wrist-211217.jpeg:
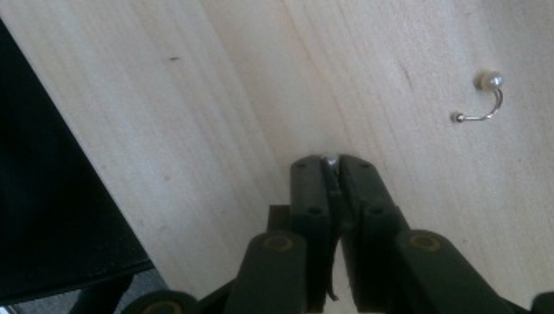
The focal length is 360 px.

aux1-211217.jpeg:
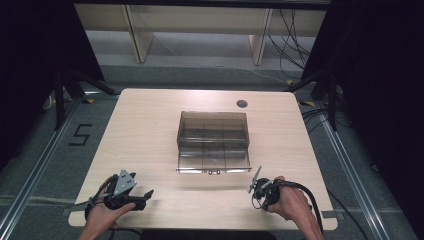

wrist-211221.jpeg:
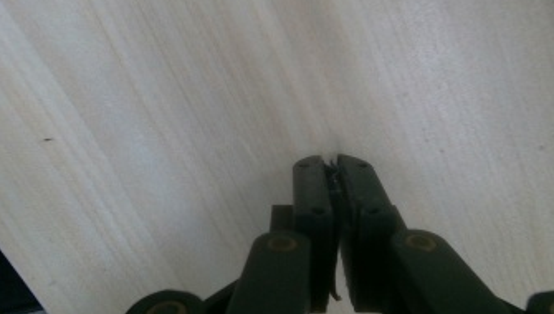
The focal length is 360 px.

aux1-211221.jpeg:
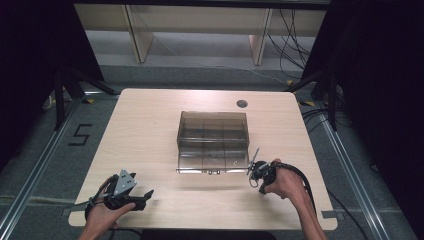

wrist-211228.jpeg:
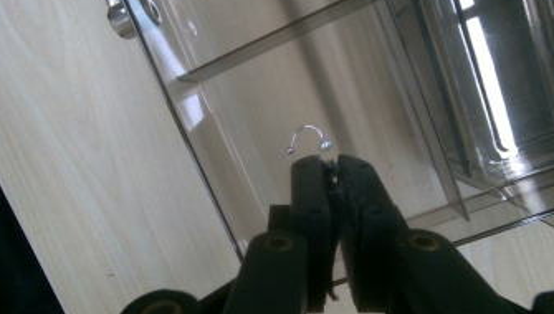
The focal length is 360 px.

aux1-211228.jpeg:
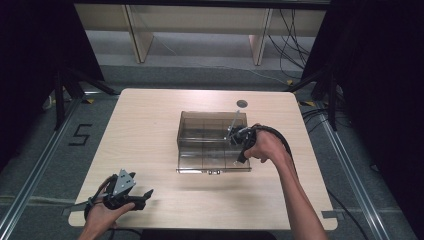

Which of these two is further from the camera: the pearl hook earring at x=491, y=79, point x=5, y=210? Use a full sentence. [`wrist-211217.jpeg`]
Of the pearl hook earring at x=491, y=79 and point x=5, y=210, the one with the larger depth is point x=5, y=210.

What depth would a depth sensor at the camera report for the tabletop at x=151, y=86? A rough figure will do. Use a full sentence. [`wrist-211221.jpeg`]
The camera is separated from the tabletop at x=151, y=86 by 11 cm.

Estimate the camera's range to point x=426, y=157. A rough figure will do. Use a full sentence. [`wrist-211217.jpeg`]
Looking through the camera, point x=426, y=157 is about 11 cm away.

